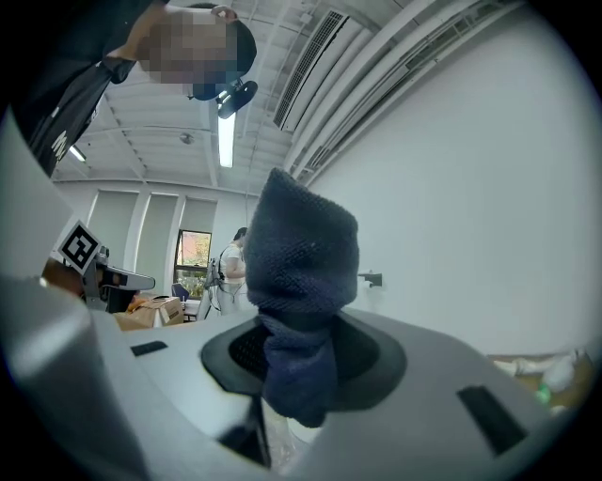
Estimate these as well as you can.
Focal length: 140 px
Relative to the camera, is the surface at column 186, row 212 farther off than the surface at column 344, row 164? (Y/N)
Y
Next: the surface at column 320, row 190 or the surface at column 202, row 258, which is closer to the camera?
the surface at column 320, row 190
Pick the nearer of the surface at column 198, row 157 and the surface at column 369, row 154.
the surface at column 369, row 154
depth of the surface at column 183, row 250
2.33 m
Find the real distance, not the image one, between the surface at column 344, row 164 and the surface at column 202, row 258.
2.98 m
